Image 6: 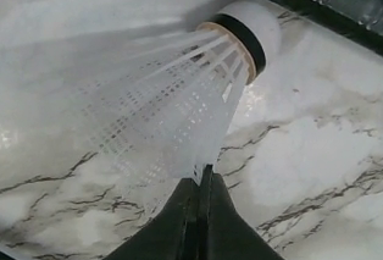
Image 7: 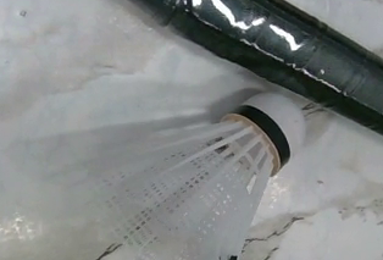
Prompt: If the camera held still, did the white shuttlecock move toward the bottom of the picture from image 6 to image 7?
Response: yes

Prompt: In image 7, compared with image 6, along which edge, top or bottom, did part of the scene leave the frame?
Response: bottom

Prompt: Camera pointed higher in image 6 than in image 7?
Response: no

